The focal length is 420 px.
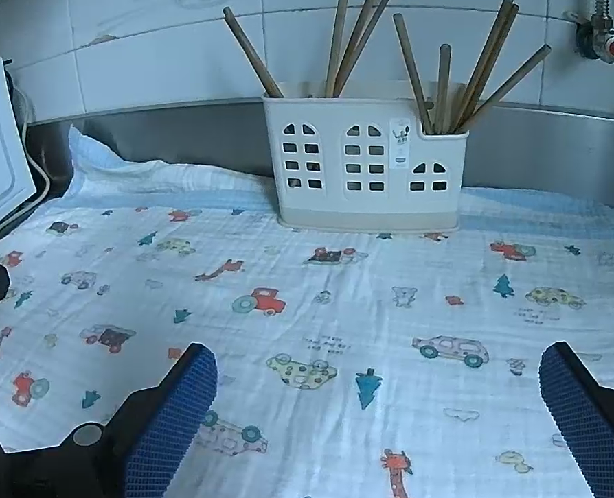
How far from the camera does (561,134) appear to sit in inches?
15.86

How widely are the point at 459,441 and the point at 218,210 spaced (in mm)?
377

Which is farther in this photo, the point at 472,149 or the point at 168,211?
the point at 168,211

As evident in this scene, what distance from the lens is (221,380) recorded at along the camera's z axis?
0.953ft

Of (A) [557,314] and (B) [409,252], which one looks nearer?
(A) [557,314]

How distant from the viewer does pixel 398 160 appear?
38.0cm

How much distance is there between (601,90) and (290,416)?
1.553 ft

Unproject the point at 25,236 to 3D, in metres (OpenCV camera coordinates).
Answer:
(-0.399, -0.012, 0.497)

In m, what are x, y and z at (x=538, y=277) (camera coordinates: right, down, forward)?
(0.205, 0.027, 0.337)

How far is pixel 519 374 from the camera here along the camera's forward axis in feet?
0.848

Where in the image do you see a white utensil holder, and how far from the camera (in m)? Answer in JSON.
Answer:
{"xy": [370, 177], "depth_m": 0.395}

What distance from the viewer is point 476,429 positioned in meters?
0.231

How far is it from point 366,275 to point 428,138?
0.444 feet

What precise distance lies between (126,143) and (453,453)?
0.577 meters

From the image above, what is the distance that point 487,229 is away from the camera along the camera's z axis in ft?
1.356

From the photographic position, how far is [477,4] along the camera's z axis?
37.6cm

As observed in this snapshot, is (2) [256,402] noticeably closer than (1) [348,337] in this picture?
Yes

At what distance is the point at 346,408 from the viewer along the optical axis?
0.259 m
